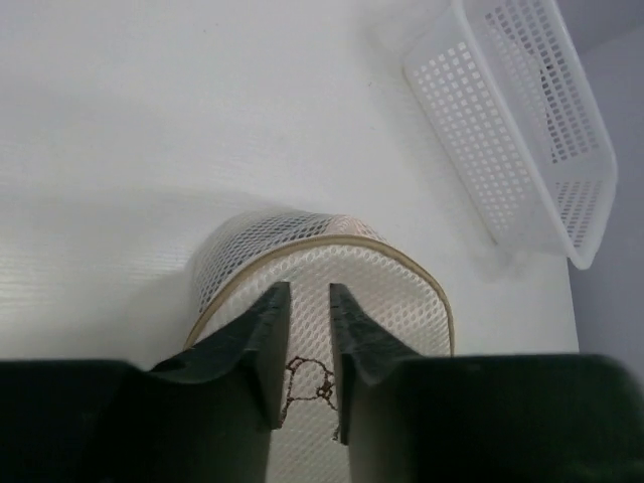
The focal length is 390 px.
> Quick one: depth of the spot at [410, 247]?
42.2 centimeters
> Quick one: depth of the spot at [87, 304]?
23.3 centimeters
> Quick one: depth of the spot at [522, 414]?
3.1 centimeters
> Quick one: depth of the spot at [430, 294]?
22.7 centimeters
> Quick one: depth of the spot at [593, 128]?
56.3 centimeters
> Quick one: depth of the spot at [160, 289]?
26.0 centimeters
